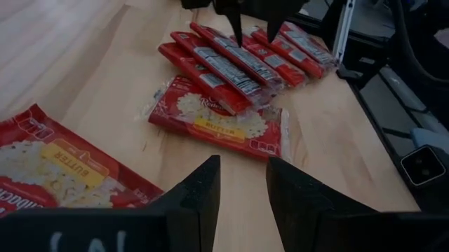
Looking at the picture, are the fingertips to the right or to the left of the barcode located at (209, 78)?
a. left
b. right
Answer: b. right
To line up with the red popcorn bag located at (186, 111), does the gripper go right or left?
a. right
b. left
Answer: b. left
